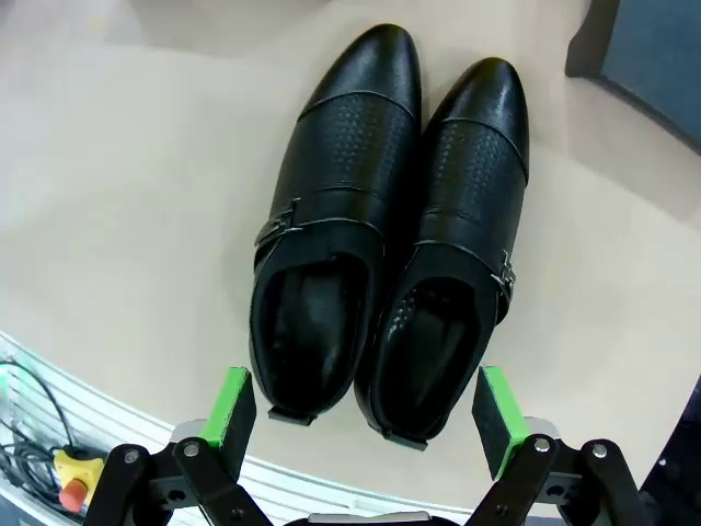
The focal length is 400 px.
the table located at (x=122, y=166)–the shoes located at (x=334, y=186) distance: 204 millimetres
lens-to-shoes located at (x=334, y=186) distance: 220 millimetres
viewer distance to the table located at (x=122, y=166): 292 millimetres
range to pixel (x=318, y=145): 237 millimetres
